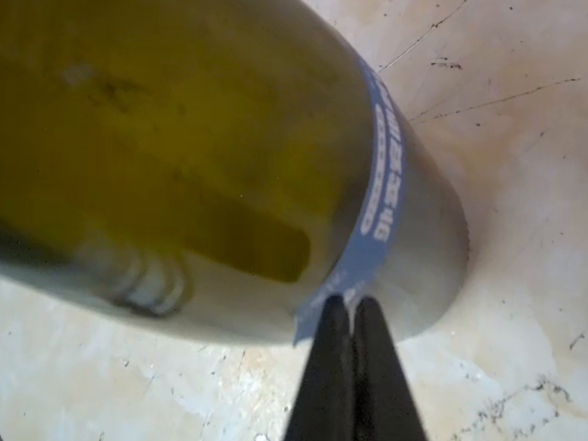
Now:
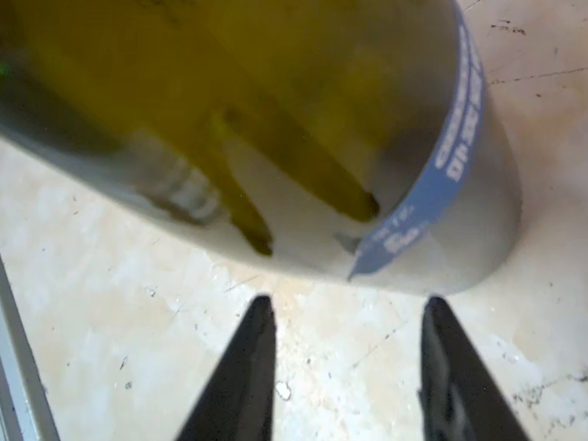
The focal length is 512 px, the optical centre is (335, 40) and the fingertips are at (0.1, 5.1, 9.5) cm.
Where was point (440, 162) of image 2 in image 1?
[365, 229]
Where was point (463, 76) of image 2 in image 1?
[380, 149]
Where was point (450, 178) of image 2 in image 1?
[378, 240]
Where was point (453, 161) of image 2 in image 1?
[379, 225]
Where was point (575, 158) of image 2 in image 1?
[514, 180]
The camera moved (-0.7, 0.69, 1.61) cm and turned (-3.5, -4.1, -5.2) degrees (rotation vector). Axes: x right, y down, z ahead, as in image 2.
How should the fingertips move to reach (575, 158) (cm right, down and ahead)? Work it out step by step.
In image 1: (514, 180)
Lens distortion: small
With the camera's turn undone = (514, 180) rotated by (3.5, 4.1, 5.2) degrees = (541, 168)
Parallax in x = 541 - 575 = -34 px
Pixels from centre = 541 - 335 = 206 px
Depth = (focal length * move right - pixels from centre * move ahead) / parallax = (512 * (-0.7) - 206 * 1.61) / (-34) = (-358.4 - 331.66) / (-34) = -690.06 / (-34) = 20.3 cm
Right of the camera: about 9.5 cm
Down from the camera: about 4.4 cm
Offset = (right, down, depth) - fingertips = (9.5, 4.4, 20.3) - (0.1, 5.1, 9.5) = (9.4, -0.7, 10.8) cm
Would closing now pinch that exact spot? no
